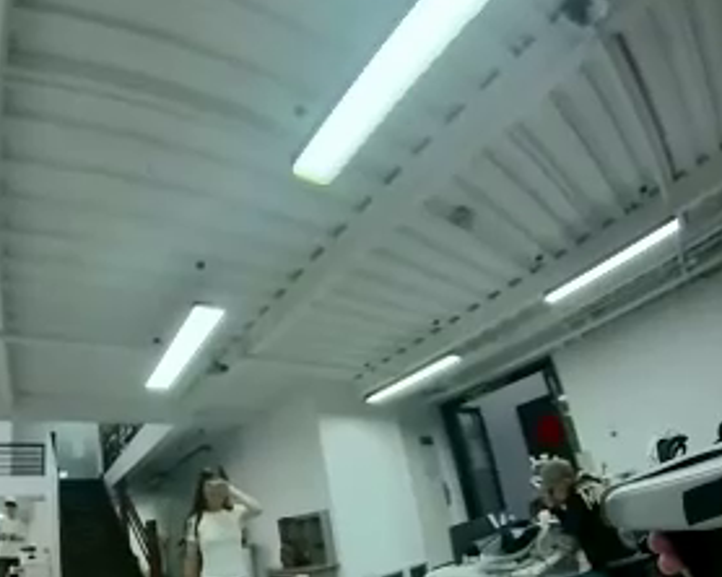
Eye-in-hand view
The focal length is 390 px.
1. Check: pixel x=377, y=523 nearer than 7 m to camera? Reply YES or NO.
YES
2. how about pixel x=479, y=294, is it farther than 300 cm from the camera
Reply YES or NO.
YES
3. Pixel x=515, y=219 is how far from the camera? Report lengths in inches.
approx. 121.5 in
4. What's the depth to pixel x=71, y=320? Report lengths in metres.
approx. 2.394 m
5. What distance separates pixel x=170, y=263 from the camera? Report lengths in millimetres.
approx. 2349 mm
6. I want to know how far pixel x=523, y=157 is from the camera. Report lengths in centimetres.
approx. 256.2 cm
